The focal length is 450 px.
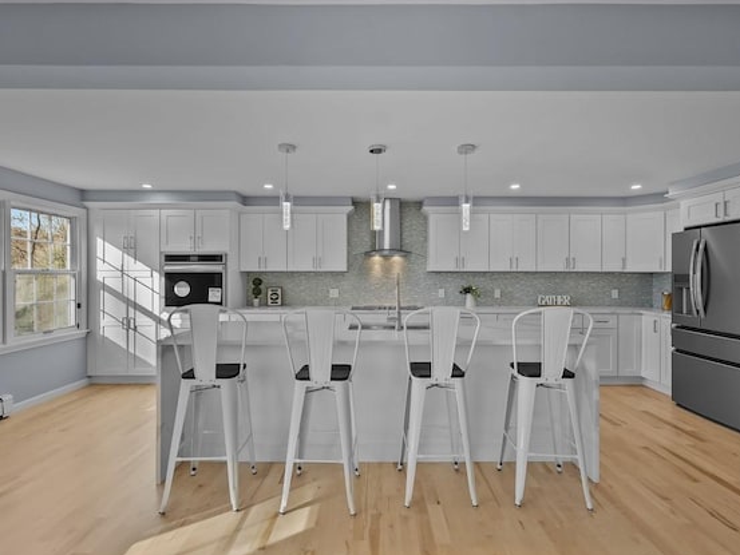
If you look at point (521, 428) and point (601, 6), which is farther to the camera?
point (521, 428)

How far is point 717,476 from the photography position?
289 centimetres

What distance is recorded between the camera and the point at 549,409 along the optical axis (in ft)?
10.0

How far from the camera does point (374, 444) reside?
10.1ft

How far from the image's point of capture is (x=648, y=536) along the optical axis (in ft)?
7.24

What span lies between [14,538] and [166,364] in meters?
1.11

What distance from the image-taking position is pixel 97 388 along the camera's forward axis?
5.25 meters

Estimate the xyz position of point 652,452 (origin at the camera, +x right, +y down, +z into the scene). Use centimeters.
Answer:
(209, 129, 328)

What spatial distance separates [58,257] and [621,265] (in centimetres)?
673

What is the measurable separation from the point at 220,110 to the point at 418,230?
3636mm

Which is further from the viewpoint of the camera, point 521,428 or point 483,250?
point 483,250

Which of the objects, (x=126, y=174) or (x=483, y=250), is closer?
(x=126, y=174)

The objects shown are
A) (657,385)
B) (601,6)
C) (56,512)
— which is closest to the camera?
(601,6)

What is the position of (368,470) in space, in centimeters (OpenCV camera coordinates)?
(-1, 128, 296)

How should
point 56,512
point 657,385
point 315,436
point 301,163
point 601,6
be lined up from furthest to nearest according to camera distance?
point 657,385 → point 301,163 → point 315,436 → point 56,512 → point 601,6

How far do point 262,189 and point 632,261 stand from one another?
15.1 ft

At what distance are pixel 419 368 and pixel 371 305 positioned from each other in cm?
334

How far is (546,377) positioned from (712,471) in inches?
60.2

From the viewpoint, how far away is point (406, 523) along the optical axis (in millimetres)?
2319

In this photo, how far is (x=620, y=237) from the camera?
5622mm

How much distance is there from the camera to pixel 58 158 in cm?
396

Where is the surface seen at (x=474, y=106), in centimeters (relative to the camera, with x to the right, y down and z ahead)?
(63, -104, 272)

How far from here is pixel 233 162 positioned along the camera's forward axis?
4.05 meters
